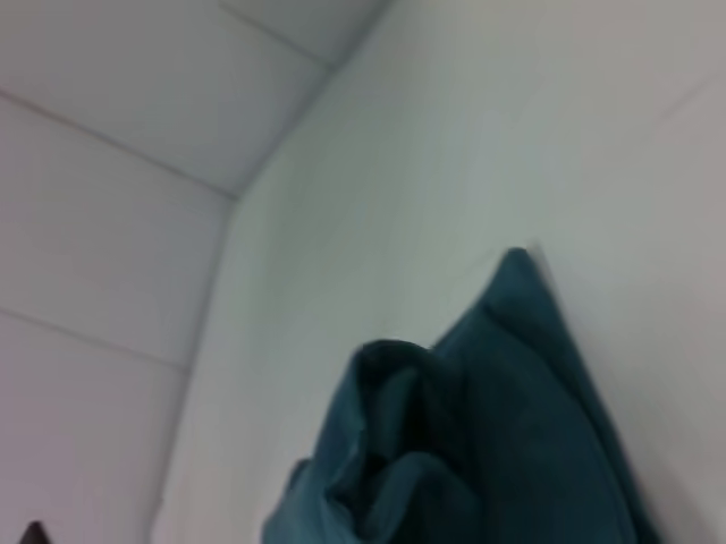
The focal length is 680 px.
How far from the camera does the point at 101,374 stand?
1063mm

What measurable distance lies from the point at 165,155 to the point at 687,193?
1.091m

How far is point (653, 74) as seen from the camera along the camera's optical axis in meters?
0.421

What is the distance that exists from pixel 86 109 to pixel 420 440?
1034 millimetres

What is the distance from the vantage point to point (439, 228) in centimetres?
58.2

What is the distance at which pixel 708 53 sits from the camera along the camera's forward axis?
387mm

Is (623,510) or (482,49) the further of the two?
(482,49)

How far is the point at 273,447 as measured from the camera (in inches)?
27.82

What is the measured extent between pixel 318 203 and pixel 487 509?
1.975 feet

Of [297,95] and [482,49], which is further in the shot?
[297,95]

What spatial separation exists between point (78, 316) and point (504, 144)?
80.3 cm

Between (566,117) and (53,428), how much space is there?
83.8 centimetres

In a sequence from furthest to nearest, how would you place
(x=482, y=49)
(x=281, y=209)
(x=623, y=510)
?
(x=281, y=209)
(x=482, y=49)
(x=623, y=510)

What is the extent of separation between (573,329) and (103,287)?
92.8 cm

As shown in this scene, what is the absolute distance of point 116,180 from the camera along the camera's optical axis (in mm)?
1243

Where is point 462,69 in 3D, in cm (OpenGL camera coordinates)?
(9.0, 20.0, -67.3)

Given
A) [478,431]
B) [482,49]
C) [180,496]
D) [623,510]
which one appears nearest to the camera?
[623,510]

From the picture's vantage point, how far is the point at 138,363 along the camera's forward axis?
110.4 centimetres

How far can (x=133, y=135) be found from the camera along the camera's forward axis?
4.095 ft

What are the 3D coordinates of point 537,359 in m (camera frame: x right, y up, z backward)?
(0.094, -0.048, -0.388)

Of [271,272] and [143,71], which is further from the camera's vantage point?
[143,71]

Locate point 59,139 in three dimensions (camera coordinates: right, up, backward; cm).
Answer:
(-54.4, 23.6, -121.4)

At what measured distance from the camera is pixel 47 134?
120.4cm
